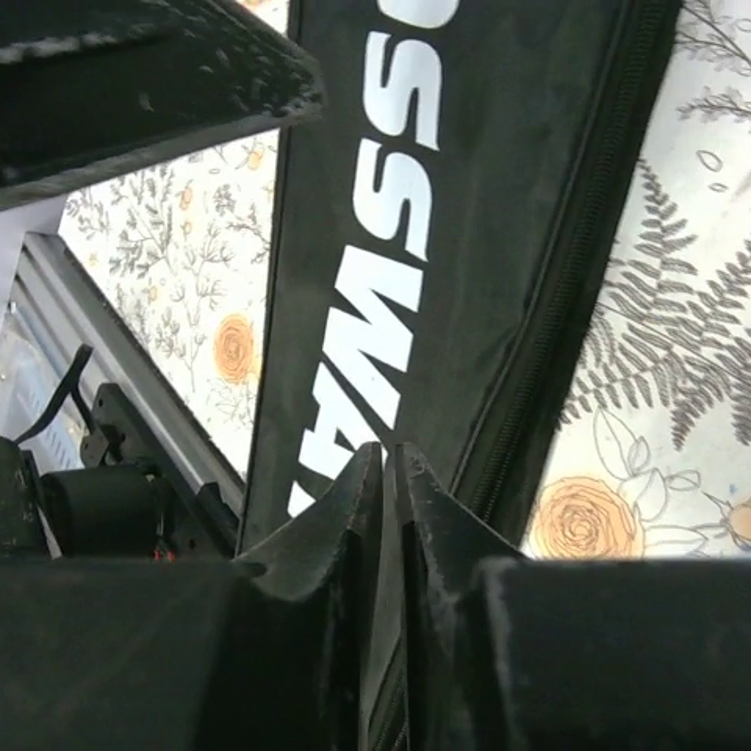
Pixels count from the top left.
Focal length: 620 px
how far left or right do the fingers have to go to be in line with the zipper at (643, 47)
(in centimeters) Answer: From here, 8.4 cm right.
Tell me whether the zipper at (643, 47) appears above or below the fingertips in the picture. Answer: In the picture, the zipper at (643, 47) is above the fingertips.
